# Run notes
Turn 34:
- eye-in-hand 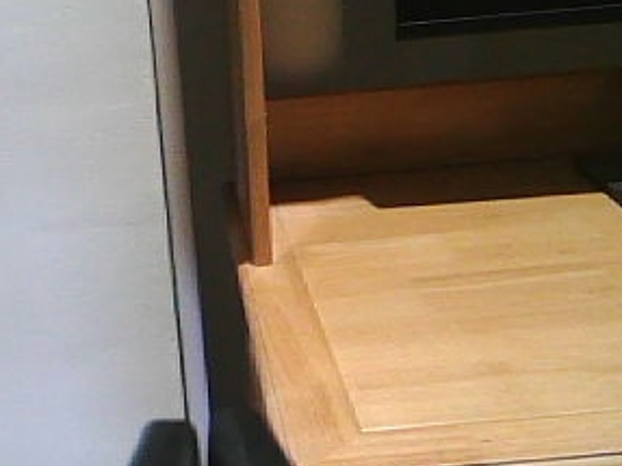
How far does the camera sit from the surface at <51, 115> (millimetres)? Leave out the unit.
761
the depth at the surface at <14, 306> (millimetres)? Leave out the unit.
808
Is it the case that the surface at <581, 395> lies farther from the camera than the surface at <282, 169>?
no
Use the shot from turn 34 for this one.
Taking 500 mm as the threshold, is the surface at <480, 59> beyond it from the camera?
yes
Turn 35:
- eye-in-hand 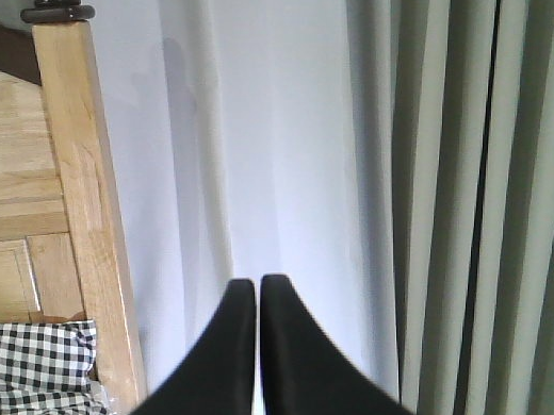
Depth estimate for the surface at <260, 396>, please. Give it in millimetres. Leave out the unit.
109
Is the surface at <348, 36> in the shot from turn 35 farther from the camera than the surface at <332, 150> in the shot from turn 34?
no
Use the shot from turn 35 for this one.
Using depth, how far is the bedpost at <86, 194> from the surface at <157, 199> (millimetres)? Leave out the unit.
169
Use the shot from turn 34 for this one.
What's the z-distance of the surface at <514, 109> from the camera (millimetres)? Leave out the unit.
1042
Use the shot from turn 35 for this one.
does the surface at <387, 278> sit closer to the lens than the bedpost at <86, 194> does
no
